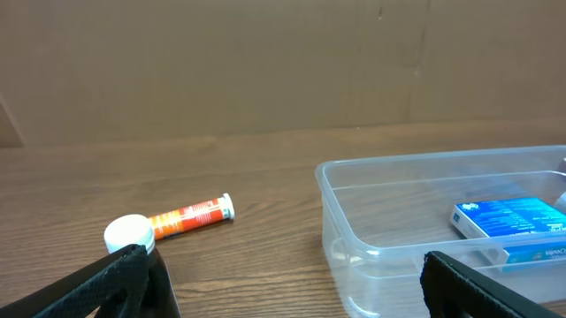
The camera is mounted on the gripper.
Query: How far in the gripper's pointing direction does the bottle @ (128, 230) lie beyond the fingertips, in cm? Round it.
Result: Roughly 8 centimetres.
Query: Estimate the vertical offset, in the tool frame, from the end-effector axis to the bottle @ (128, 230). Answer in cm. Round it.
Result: The up/down offset of the bottle @ (128, 230) from the tool axis, in gripper coordinates, is 6 centimetres down.
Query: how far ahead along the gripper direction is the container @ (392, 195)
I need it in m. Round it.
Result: Approx. 0.21 metres.
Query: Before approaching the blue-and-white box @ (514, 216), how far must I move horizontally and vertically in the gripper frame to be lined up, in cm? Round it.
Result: Shift 26 centimetres to the right and 13 centimetres down.
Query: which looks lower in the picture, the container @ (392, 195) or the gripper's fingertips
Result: The gripper's fingertips are lower in the picture.
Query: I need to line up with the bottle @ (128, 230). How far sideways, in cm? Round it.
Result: 11 centimetres to the left, roughly.
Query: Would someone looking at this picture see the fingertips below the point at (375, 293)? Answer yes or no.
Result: No.
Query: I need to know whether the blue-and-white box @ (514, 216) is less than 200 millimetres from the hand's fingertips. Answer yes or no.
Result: no
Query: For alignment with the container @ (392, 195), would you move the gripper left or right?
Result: Right, judging by the image.
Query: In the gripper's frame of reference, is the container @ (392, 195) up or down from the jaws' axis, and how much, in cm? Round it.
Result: The up/down offset of the container @ (392, 195) from the tool axis, in the end effector's frame, is 11 centimetres down.
